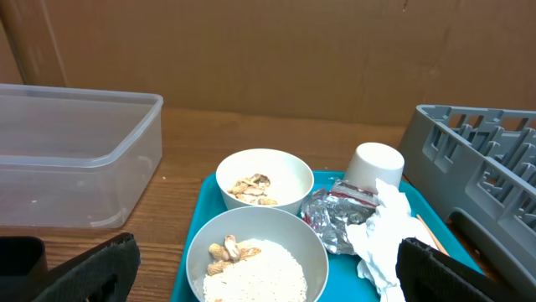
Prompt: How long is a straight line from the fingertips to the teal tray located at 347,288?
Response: 20.7 centimeters.

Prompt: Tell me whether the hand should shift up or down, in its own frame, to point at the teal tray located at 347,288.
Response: Down.

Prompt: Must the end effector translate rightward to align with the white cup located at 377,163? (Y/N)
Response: Y.

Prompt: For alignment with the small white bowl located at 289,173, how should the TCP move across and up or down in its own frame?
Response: Right 2.9 centimeters, down 12.1 centimeters.

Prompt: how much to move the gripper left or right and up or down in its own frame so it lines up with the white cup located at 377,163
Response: Right 12.5 centimeters, down 7.7 centimeters.

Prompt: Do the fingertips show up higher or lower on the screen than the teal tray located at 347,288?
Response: Higher.

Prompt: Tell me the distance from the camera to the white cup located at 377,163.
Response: 31.2 centimeters.

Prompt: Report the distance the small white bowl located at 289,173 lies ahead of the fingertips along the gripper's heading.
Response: 25.7 centimeters.

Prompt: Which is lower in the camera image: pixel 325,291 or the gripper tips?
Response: Pixel 325,291.

